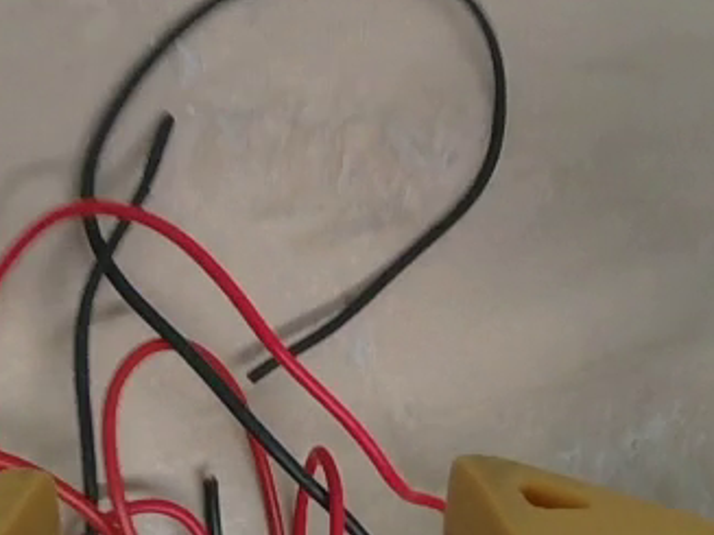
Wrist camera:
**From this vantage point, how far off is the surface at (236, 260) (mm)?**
207 millimeters

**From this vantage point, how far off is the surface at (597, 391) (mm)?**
277 millimeters

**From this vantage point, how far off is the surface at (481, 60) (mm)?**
254 millimeters

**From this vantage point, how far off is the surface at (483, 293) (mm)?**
252 millimeters

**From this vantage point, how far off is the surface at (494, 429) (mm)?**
253 millimeters

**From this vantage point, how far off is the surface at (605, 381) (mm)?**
280 millimeters

